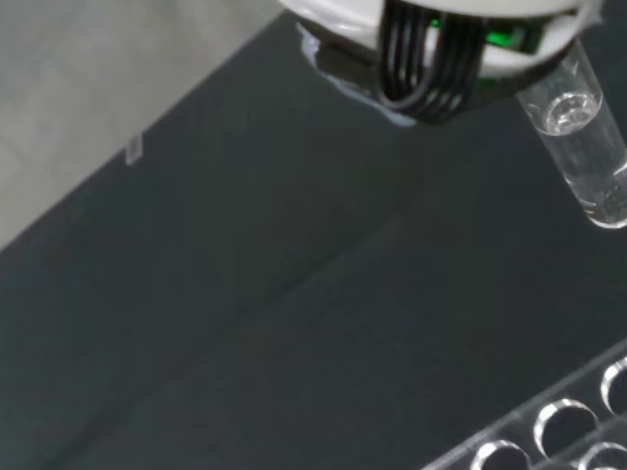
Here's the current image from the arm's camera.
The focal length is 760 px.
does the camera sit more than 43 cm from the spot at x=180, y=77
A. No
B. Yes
B

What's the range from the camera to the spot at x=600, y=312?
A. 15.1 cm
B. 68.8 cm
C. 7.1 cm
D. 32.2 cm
D

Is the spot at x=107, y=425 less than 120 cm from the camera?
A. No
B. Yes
B

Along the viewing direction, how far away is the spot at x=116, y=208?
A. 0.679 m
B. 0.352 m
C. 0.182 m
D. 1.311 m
A

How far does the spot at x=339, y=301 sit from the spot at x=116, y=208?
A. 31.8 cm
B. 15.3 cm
A

